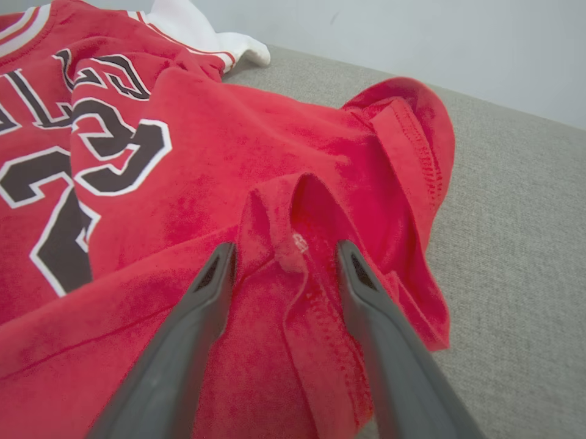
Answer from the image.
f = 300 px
depth check: the point at (577, 82) vs the point at (525, 185), which is farther
point at (577, 82)
Farther one, the point at (391, 103) or the point at (132, 108)?
point at (132, 108)
Please tell me the depth of the point at (57, 419) as seen from the camera. (in cm)
8.5
